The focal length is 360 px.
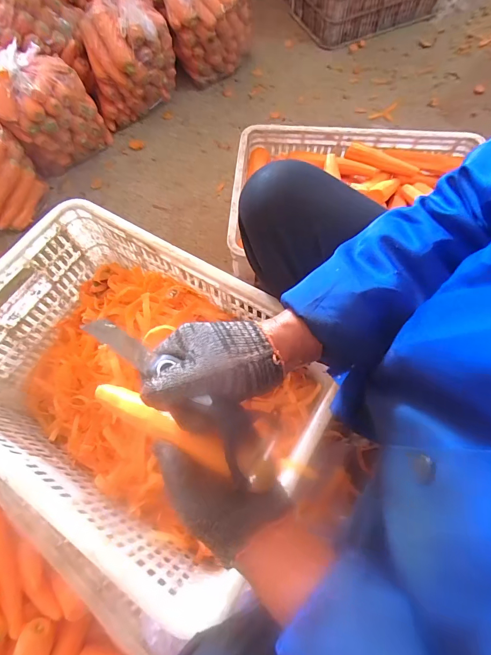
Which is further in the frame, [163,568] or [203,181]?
[203,181]

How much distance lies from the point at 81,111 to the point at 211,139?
0.408 metres

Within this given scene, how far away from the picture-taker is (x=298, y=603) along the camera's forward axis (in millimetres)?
280

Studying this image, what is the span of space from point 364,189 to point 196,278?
404 millimetres

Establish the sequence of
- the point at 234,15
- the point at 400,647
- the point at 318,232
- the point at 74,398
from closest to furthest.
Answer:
the point at 400,647 < the point at 318,232 < the point at 74,398 < the point at 234,15

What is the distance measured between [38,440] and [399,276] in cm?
68.5

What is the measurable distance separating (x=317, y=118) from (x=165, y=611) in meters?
1.341

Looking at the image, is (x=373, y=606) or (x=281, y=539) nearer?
(x=373, y=606)

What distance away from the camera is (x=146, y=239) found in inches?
24.91

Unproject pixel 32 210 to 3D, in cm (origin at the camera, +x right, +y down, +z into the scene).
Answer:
(-65.0, -35.9, 103.9)

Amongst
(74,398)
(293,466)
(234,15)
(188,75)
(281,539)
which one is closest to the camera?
(281,539)

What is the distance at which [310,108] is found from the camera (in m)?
1.198

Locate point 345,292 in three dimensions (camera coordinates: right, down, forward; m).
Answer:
(0.086, -0.032, 0.318)

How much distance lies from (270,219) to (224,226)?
24.17 inches

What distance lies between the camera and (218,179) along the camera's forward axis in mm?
1086

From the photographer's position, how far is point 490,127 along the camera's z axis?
114.8 cm

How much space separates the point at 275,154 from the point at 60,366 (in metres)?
0.685

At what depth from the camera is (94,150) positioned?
1.096 metres

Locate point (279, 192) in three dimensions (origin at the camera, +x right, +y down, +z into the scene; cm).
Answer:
(3.9, -16.3, 42.2)

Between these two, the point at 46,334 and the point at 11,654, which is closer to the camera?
the point at 11,654

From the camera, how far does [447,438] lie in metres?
0.256

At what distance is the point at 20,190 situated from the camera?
99.2 cm

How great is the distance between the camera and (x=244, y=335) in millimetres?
314
